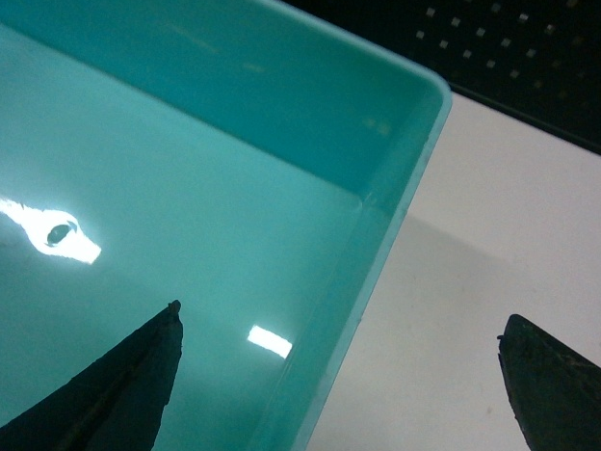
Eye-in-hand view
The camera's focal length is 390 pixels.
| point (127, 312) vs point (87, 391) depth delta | 5.4 inches. |
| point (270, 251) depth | 8.9 inches. |
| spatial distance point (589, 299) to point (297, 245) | 7.3 inches. |
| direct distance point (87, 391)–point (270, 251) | 6.3 inches. |
